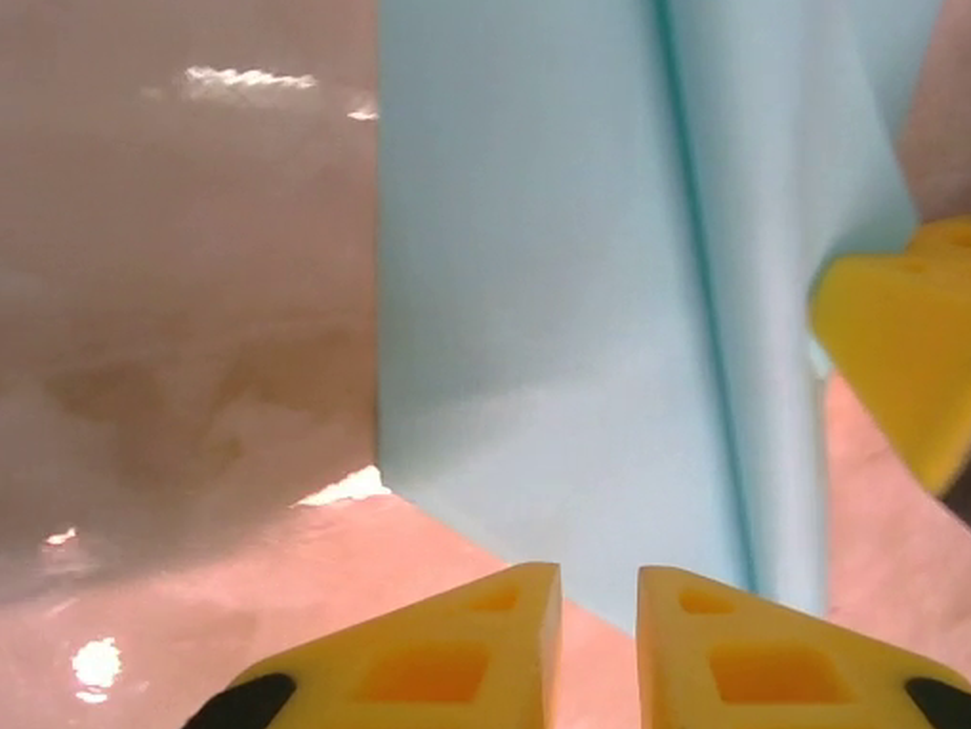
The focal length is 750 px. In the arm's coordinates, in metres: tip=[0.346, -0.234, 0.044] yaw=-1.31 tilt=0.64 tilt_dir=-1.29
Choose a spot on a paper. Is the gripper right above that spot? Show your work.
Paper: pixel (550, 241)
Spot straight below the gripper: (485, 482)
Gap right in the picture: about 0.012 m
Gap up in the picture: about 0.036 m
Picture right, in the arm's axes = (cos(yaw), sin(yaw)) = (cos(-1.31), sin(-1.31)) = (0.258, -0.966)
Picture up, in the arm's axes = (-sin(yaw), cos(yaw)) = (0.966, 0.258)
Move = gap right * picture right + gap up * picture up = 0.012 * (0.258, -0.966) + 0.036 * (0.966, 0.258) = (0.038, -0.002) m
New position = tip + move = (0.346, -0.234) + (0.038, -0.002) = (0.384, -0.236) m
Length of the move = sqrt(0.038^2 + (-0.002)^2) = 0.038 m
Lined up (within 0.02 m)? 0.038 >= 0.02, so no
